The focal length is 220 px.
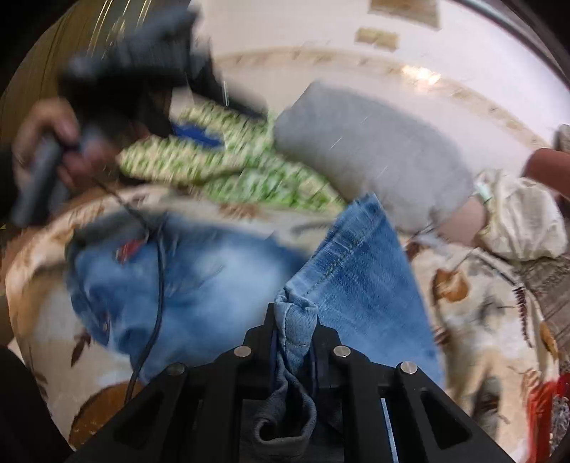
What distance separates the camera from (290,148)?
545 millimetres

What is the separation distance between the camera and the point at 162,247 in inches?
8.25

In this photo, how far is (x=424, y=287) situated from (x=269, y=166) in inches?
17.83

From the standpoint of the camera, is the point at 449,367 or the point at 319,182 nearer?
the point at 449,367

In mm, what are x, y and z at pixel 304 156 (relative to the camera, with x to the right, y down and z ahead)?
(41, -241, 527)

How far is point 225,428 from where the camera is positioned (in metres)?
0.04

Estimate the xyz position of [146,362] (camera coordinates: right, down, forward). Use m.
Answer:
(-0.109, 0.086, 0.125)

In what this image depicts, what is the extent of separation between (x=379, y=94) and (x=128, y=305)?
0.98 m

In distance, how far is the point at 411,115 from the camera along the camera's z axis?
473mm

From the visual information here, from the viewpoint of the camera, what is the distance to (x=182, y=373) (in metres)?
0.06

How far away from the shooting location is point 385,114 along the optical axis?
0.49m

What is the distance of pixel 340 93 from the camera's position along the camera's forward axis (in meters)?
0.55

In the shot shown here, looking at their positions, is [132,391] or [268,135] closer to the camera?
[132,391]

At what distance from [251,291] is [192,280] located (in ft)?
0.20

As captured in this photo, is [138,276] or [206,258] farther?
[206,258]

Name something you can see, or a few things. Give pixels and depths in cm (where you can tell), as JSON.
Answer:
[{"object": "grey pillow", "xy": [373, 150], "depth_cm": 45.8}, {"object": "blue jeans", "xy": [199, 284], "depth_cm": 19.3}, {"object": "leaf-print bed sheet", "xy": [473, 320]}]

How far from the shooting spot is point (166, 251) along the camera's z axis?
0.688 ft

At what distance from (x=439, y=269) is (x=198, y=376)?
448mm
